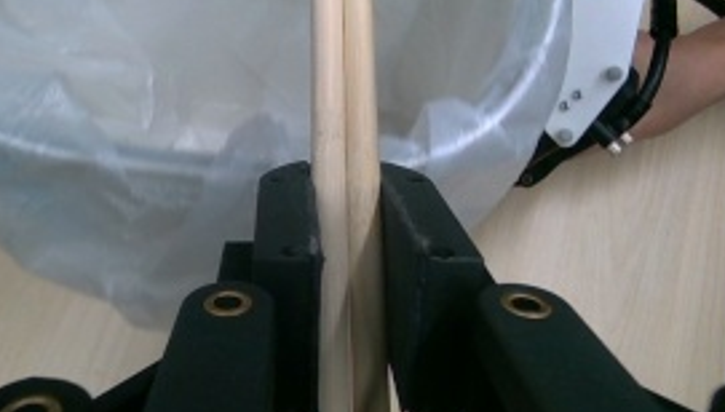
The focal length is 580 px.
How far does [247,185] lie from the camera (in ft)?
0.465

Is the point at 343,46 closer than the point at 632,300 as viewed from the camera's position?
Yes

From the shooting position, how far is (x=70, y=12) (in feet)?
0.751

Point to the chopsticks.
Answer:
(338, 12)

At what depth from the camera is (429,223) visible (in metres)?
0.086

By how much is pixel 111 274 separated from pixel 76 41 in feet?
0.407

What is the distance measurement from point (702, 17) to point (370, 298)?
47.4 centimetres

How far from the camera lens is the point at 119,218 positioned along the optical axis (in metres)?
0.157

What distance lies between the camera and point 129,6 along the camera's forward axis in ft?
0.935

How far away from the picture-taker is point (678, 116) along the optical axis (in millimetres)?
374

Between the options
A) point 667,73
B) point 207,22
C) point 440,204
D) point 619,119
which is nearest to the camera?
point 440,204

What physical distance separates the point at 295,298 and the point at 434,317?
1.8 cm

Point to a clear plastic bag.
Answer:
[127, 52]

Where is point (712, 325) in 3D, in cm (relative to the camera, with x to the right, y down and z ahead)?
(21.0, 7.1, 38.4)

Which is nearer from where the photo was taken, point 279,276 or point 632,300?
point 279,276

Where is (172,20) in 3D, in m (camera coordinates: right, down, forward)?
(-0.106, -0.104, 0.309)

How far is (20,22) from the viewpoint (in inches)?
8.04

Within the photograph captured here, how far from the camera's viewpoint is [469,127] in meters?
0.152

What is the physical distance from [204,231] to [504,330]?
0.102 m
